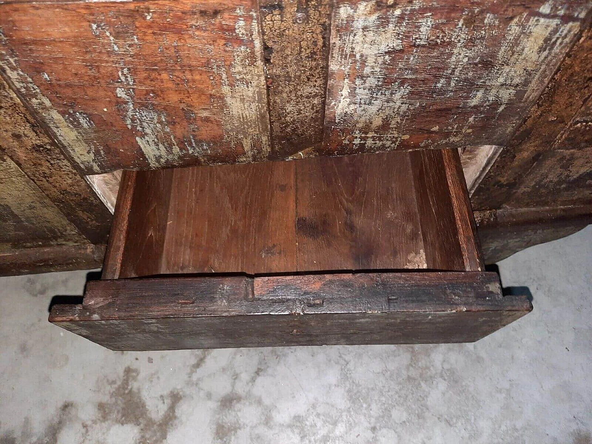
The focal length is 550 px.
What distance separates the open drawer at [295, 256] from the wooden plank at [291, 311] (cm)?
17cm
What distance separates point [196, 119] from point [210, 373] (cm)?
43cm
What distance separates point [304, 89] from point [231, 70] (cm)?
7cm
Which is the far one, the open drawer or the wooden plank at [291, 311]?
The open drawer
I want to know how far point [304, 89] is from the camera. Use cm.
51cm
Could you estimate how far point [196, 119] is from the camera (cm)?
53cm
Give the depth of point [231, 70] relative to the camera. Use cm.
48cm
